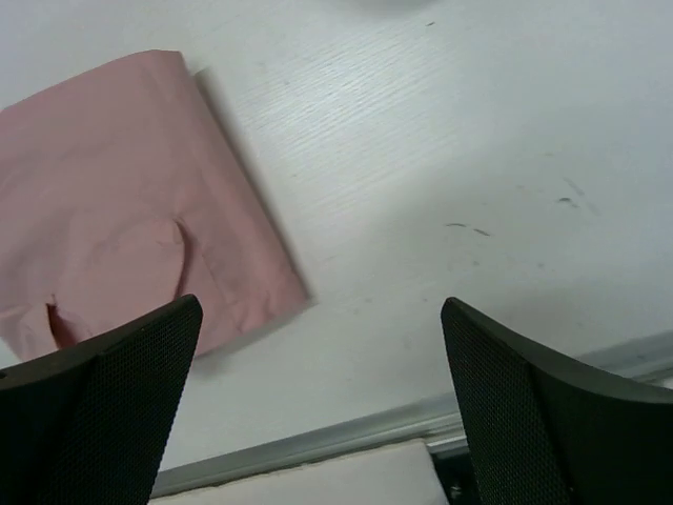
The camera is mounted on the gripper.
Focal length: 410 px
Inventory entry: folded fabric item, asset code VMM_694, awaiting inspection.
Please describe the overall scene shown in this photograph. A folded piece of pink fabric lies on a pale, scuffed surface at the left of the view. Two dark, textured gripper fingers extend into the frame from the lower corners. A pale object is partly visible beyond the edge of the surface at the bottom.
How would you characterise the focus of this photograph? Somewhat soft and slightly blurred.
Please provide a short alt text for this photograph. Folded pink fabric on a pale, marked surface, seen between two dark gripper fingers.
How much distance separates the camera from the point at pixel <117, 201>? About 35.2 centimeters.
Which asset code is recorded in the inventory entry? VMM_694
